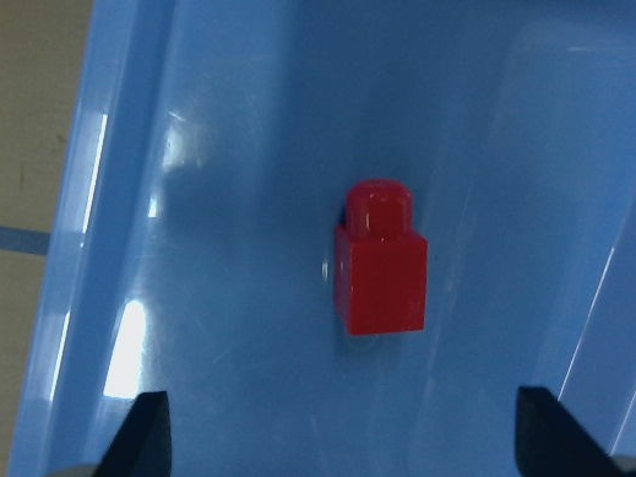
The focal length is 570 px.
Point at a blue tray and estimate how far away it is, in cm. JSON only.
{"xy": [480, 54], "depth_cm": 21.9}
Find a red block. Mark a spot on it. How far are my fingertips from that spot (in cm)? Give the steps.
Where the fingertips would meet: pixel (339, 402), depth: about 16.0 cm
Red block: pixel (380, 251), depth: about 20.5 cm
Forward = object depth - fingertip depth = 20.5 - 16.0 = 4.5 cm
Right of the fingertips: about 1.8 cm
Down from the fingertips: about -3.8 cm
Straight-line distance = sqrt(forward^2 + right^2 + down^2) = sqrt(4.5^2 + 1.8^2 + (-3.8)^2) = 6.2 cm
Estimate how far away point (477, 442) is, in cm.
25.3
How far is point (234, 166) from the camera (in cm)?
21.2
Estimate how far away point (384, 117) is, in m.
0.218
